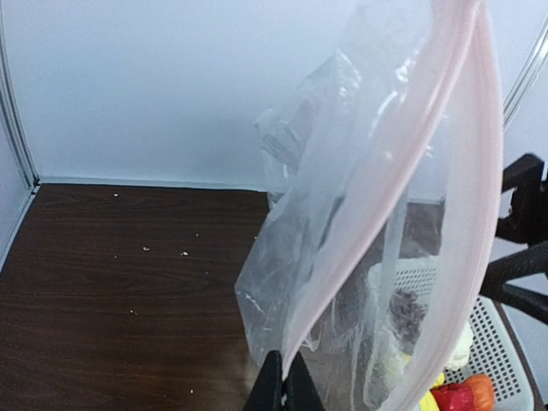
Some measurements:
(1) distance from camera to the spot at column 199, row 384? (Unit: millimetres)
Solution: Looks like 341 millimetres.
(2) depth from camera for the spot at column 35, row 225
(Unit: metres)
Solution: Roughly 0.428 metres from the viewpoint.
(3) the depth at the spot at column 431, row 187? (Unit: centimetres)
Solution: Estimated at 11.3 centimetres.
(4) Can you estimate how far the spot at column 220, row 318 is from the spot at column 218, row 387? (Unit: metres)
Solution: I'd say 0.109 metres.
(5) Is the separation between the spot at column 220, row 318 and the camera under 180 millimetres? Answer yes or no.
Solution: No.
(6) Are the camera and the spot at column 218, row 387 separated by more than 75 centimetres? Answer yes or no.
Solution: No.
